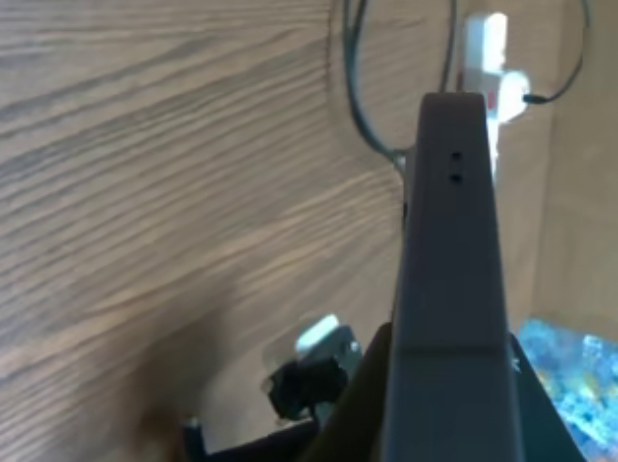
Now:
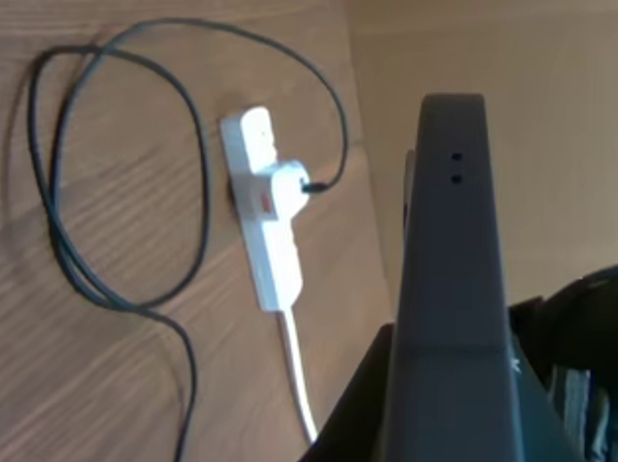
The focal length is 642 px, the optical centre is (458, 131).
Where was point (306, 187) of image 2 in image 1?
[526, 97]
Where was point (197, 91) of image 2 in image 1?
out of view
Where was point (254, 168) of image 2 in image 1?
[485, 67]
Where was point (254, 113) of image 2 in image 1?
[497, 17]
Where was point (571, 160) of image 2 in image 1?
out of view
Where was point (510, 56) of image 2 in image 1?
out of view
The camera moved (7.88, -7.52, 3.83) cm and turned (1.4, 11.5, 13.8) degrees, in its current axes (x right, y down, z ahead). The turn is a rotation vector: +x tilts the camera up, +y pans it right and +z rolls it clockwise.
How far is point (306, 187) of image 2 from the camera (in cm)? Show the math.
Same point in image 1: (526, 97)
Lens distortion: small
With the camera's turn undone = (526, 97) rotated by (-1.4, -11.5, -13.8) degrees = (390, 113)
Parallax in x = 390 − 306 = 84 px
Pixels from centre = 390 − 458 = -68 px
Depth = (focal length × move right − pixels from centre × move ahead) ÷ parallax = (642 × 7.88 − (-68) × 3.83) ÷ 84 = (5058.96 − (-260.44)) ÷ 84 = 5319.4 ÷ 84 = 63.3 cm
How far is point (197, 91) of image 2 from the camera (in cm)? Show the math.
Same point in image 1: out of view, so can't triangulate
Depth ≈ 57.1 cm
